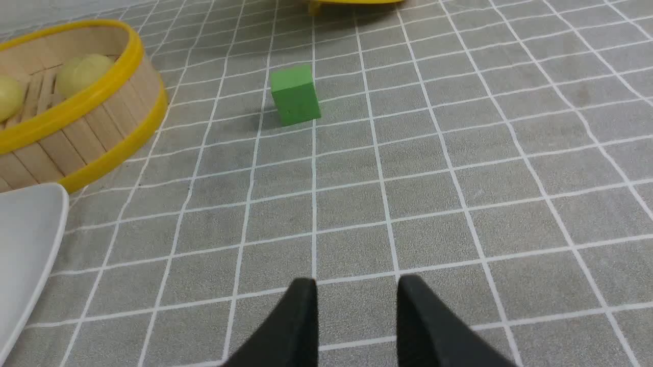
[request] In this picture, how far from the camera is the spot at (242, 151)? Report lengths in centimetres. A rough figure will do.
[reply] 38 centimeters
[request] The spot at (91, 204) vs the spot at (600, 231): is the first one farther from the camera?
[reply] yes
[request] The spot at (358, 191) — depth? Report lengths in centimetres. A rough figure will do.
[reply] 32 centimeters
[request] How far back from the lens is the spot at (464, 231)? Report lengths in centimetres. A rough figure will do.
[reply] 28 centimeters
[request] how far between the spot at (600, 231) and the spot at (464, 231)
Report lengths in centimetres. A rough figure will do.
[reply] 7 centimeters
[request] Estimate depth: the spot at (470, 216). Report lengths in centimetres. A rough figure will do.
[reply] 29 centimeters
